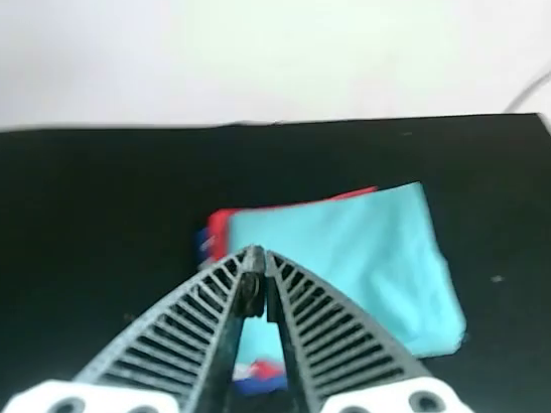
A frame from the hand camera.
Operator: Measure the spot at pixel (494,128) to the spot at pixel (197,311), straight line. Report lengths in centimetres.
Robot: 58.4 centimetres
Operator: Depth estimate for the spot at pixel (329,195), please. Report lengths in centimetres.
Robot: 50.2 centimetres
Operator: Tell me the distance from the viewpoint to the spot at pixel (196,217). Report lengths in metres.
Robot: 0.473 metres
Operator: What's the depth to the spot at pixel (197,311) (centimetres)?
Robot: 10.6 centimetres
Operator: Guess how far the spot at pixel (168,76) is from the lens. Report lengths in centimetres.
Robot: 50.1 centimetres
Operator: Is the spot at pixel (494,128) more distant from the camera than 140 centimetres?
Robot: no
